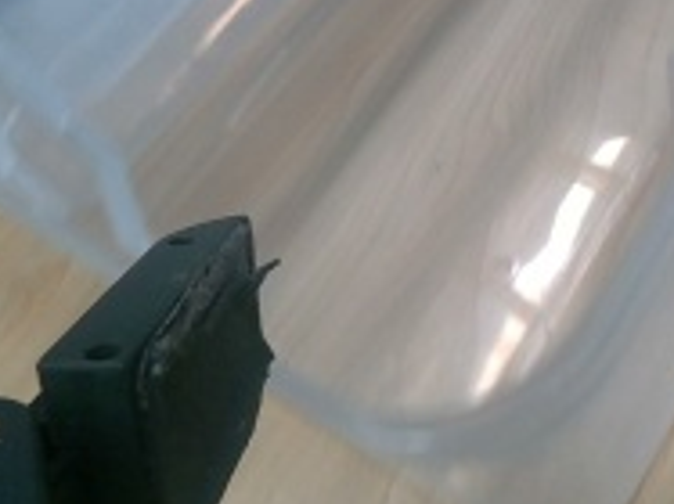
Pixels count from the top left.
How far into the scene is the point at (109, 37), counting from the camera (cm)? Somewhere near 40.6 cm.
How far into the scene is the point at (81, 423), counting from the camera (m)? The camera is 0.076 m from the point at (81, 423).
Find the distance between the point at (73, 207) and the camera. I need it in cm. 35.2 cm.
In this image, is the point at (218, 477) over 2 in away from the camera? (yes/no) Yes
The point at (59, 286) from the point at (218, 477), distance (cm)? Roughly 25.5 cm.
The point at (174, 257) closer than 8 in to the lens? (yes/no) Yes
